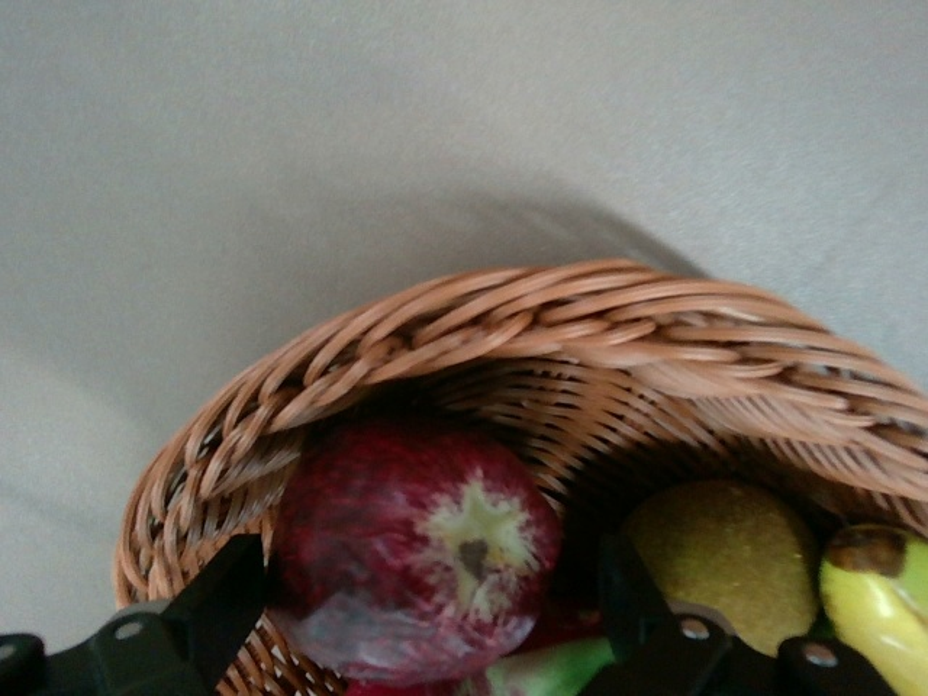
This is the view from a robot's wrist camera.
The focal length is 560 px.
- the basket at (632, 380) left or right of hand: right
- EE-frame vertical error the apple at (416, 543) (inches): up: 0.9
- fingers to the basket forward along the gripper's axis (inches): 0.4
- lateral correction for the banana: right
- gripper-frame up/down to the banana (inches): up: 0.4
